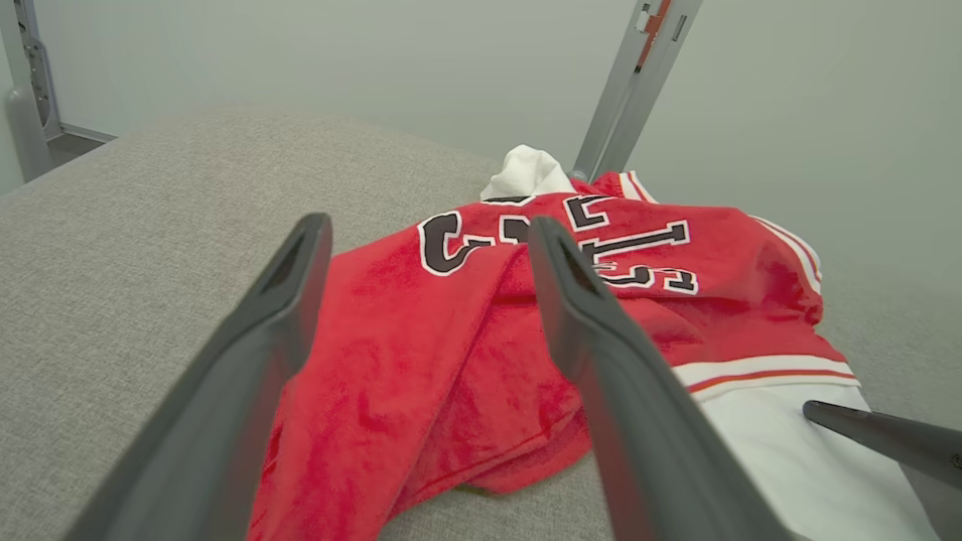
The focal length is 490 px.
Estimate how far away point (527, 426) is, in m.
0.194
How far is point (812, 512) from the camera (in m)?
0.212
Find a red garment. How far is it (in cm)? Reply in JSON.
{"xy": [430, 403], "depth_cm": 17.7}
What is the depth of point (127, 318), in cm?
24.5
